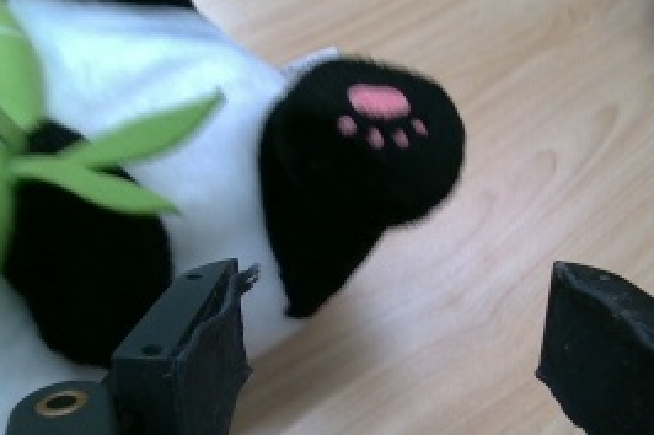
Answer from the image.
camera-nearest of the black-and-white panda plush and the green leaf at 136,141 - The green leaf.
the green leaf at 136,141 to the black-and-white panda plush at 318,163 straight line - 2 inches.
